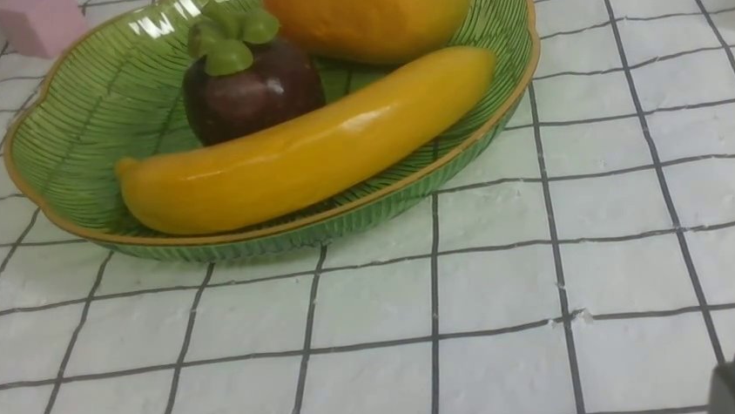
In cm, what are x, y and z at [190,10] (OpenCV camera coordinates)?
(-10.0, -11.1, 46.9)

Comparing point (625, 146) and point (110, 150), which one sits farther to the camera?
point (110, 150)

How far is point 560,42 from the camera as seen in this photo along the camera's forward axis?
16.09 inches

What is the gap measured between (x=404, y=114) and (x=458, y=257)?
7.2cm

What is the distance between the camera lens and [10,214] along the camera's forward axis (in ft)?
1.324

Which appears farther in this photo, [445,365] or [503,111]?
[503,111]

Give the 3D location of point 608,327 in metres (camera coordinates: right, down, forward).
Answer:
(0.084, 0.042, 0.267)

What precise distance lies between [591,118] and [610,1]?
0.342 feet

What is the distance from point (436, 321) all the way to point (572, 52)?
0.182 m

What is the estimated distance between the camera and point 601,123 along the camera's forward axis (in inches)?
13.87

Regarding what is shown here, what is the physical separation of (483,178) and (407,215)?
0.125ft

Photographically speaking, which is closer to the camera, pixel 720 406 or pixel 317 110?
pixel 720 406

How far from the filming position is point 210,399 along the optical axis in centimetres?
28.8

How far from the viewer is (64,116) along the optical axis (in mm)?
416

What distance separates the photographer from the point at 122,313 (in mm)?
332

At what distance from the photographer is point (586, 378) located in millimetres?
254

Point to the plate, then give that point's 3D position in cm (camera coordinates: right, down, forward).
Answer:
(84, 129), at (-14.1, -3.9, 41.9)

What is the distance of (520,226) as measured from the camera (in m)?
0.313
